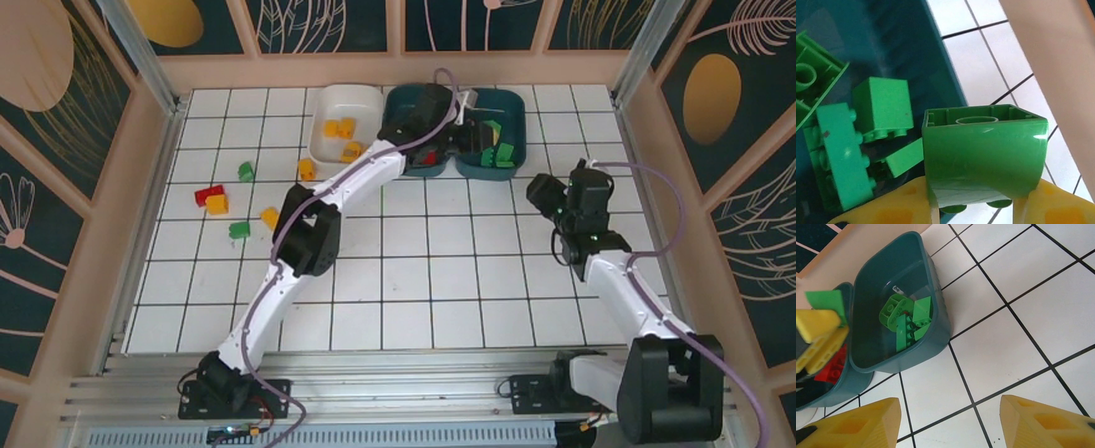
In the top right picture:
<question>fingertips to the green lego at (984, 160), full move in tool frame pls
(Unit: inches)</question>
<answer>right: 0.1 in, up: 1.1 in and back: 0.5 in</answer>
